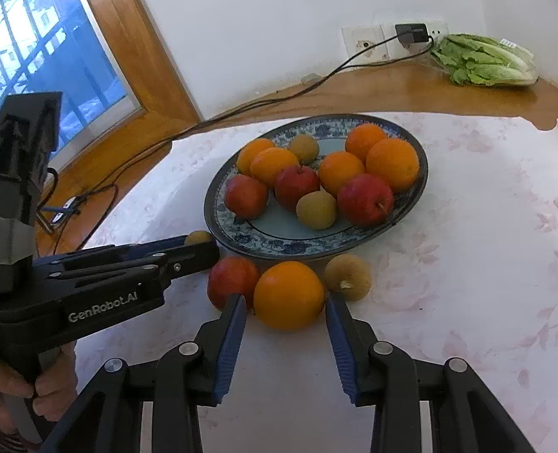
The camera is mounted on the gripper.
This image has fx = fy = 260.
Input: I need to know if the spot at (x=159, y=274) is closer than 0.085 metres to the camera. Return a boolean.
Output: False
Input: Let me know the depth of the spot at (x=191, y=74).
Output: Its depth is about 0.426 metres.
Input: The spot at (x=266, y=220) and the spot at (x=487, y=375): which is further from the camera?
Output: The spot at (x=266, y=220) is further.
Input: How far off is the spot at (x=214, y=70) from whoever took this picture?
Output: The depth is 0.431 metres.
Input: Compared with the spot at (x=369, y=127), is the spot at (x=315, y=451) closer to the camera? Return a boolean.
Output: True
